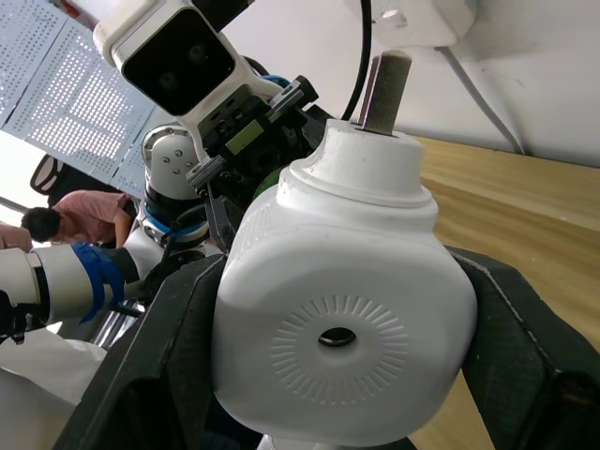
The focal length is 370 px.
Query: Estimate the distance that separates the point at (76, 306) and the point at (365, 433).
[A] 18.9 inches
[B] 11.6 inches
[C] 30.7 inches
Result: B
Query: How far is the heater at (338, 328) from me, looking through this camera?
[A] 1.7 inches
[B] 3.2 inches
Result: B
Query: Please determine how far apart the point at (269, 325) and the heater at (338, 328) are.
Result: 0.6 inches
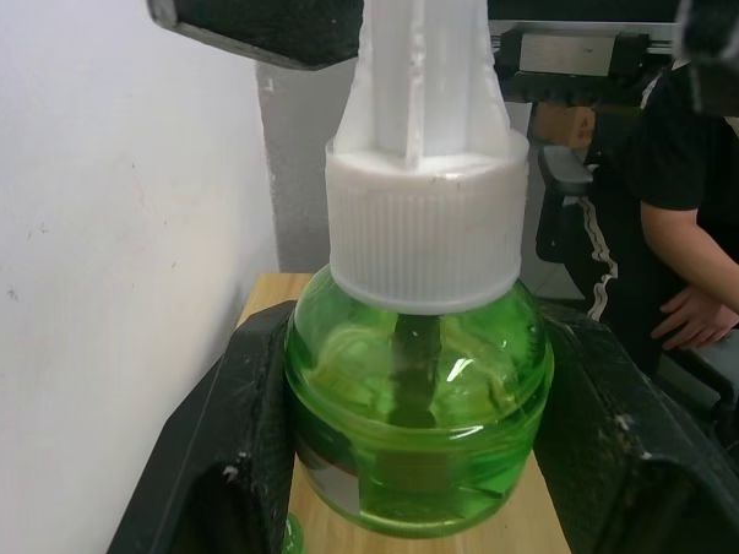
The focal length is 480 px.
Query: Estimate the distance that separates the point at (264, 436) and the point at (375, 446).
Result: 0.6 inches
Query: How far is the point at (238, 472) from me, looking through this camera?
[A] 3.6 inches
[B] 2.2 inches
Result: B
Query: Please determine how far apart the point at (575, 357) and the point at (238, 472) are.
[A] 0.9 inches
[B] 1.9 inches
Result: B
